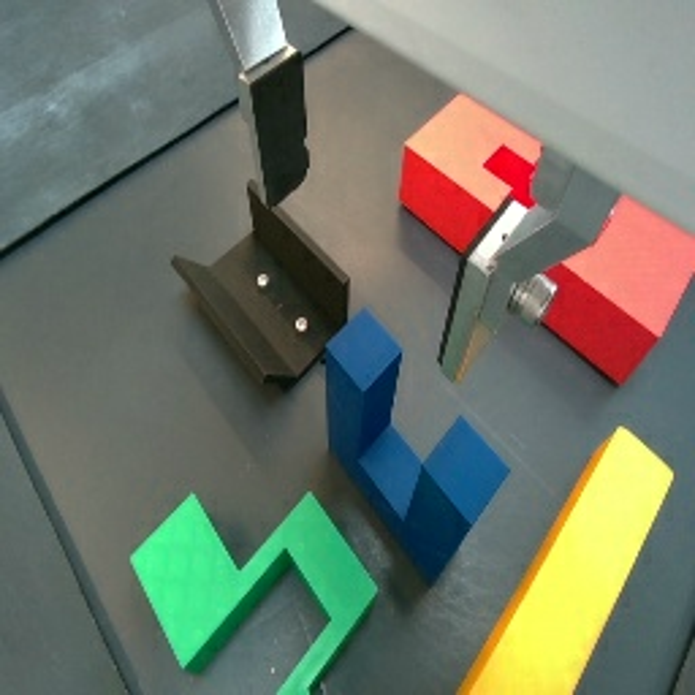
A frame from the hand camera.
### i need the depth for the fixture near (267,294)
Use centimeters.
I'd estimate 36.4 cm.

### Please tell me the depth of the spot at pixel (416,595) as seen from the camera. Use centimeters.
Around 26.8 cm.

